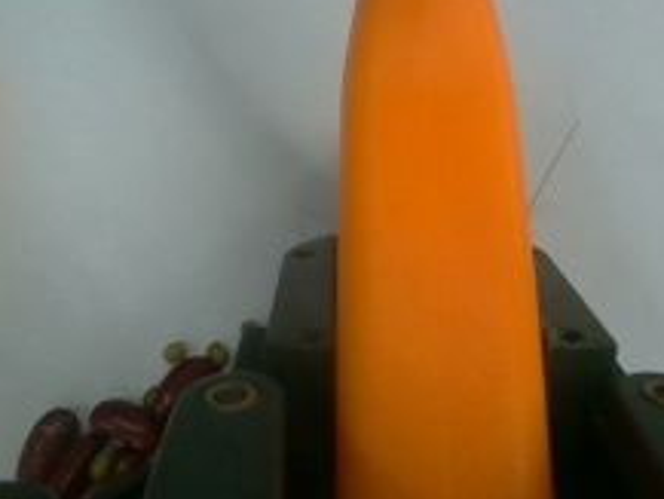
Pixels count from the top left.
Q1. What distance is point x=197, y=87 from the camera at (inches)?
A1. Around 5.9 inches

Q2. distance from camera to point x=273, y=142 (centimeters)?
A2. Around 14.8 centimeters

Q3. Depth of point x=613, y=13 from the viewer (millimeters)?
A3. Around 167 millimeters

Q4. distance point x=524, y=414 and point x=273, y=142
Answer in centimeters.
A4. Around 9.4 centimeters

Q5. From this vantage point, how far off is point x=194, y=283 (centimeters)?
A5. Around 13.7 centimeters

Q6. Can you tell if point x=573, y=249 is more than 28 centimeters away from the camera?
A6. No

